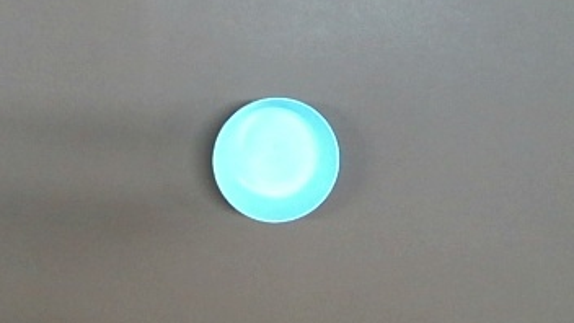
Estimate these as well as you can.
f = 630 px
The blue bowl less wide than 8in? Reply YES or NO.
YES
